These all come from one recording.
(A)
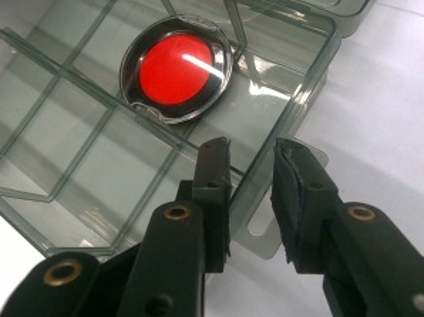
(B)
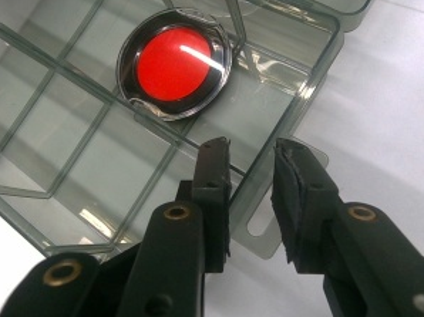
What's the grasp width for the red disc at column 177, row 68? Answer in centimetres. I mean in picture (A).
Around 4.0 cm.
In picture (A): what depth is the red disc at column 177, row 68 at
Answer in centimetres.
Around 15.8 cm.
